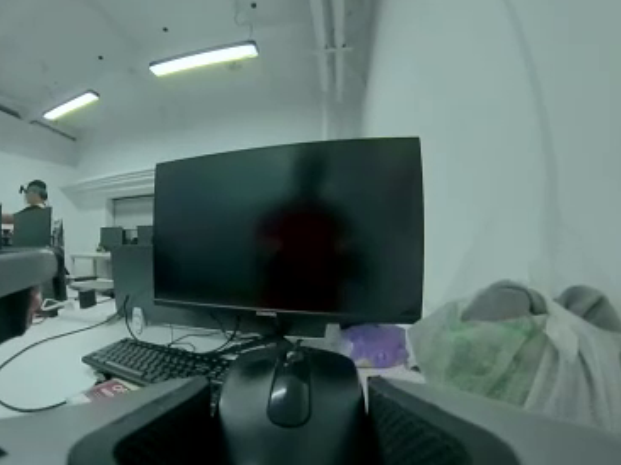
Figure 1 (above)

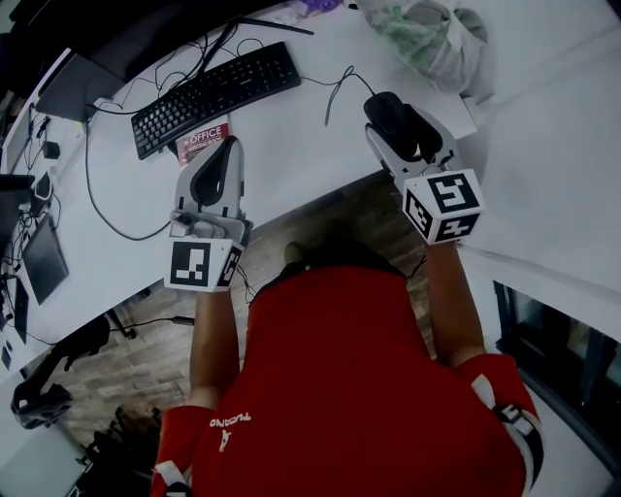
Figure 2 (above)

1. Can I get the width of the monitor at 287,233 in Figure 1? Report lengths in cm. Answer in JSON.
{"estimate_cm": 35.9}
